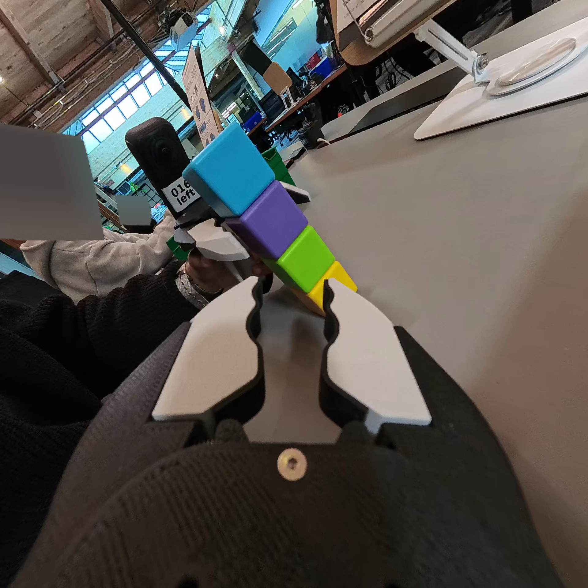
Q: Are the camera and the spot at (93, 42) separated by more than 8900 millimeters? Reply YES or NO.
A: NO
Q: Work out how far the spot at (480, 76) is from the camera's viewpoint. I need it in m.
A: Around 0.337 meters
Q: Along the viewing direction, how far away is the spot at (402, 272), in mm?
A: Around 220 millimeters
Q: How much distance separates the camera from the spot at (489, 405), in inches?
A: Around 5.0 inches
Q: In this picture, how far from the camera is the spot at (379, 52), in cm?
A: Around 29.5 centimeters
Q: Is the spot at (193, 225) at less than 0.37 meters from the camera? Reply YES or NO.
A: YES
